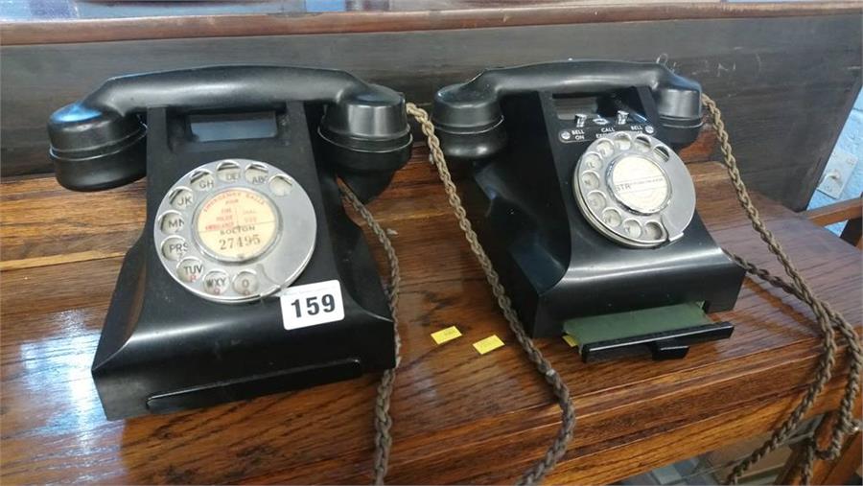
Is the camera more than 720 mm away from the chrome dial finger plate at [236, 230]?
No.
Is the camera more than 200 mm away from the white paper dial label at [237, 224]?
Yes.
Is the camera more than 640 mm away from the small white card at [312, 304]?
No.
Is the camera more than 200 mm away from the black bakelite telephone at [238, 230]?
Yes.
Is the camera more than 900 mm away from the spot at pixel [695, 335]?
No.
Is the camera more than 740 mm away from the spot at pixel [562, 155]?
No.
